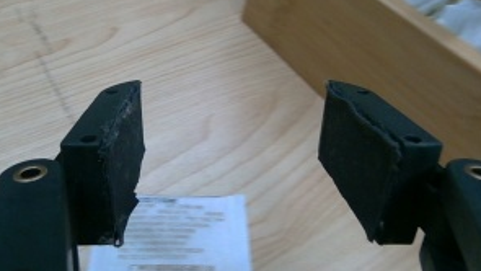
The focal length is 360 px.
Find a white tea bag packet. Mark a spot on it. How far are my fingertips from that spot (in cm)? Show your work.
Where the fingertips would meet: at (240, 124), depth ≈ 11.2 cm
White tea bag packet: at (168, 260), depth ≈ 15.3 cm
Ahead = object depth − fingertip depth = 15.3 − 11.2 = 4.1 cm
Right of the fingertips ≈ -2.7 cm
Down from the fingertips ≈ 5.9 cm
Straight-line distance = √(ahead² + right² + down²) = √(4.1² + (-2.7)² + 5.9²) = 7.7 cm
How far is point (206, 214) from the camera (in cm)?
16.8
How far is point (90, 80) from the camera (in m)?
0.210
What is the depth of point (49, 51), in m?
0.220
